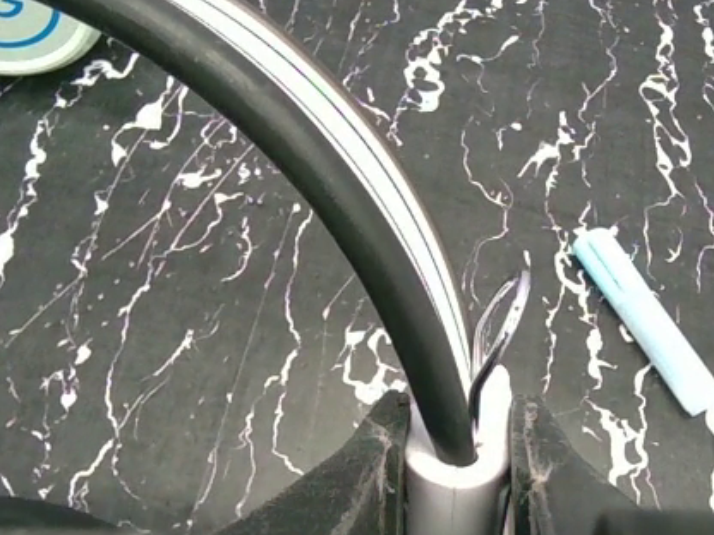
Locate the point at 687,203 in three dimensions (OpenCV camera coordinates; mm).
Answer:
(205, -41, 439)

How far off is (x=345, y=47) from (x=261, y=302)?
0.186 m

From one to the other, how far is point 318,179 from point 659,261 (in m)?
0.363

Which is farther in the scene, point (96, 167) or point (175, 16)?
point (96, 167)

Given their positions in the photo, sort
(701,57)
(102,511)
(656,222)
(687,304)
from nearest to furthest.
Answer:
(102,511)
(687,304)
(656,222)
(701,57)

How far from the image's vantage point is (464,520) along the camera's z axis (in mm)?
118

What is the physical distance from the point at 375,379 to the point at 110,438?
120 millimetres

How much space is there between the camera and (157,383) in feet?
1.203

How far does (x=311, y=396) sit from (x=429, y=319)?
264mm

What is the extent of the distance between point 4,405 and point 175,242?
10.8cm

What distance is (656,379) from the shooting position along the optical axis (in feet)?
1.236

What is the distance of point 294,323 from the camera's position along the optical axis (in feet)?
1.262

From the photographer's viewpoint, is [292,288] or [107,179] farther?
[107,179]

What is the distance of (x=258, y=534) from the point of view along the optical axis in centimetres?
8.0

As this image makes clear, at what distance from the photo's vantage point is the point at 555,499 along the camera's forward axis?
0.085m

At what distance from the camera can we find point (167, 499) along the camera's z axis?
1.112ft

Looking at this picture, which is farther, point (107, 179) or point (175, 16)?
point (107, 179)

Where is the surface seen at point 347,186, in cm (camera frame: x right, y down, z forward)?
(-0.1, -1.1, 10.3)

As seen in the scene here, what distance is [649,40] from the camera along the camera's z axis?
51.1 centimetres

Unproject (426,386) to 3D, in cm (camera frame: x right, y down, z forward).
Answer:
(1.1, 1.8, 11.2)

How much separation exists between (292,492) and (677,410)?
0.329 m

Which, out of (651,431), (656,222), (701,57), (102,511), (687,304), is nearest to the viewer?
(102,511)

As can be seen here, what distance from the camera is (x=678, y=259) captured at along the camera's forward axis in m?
0.418
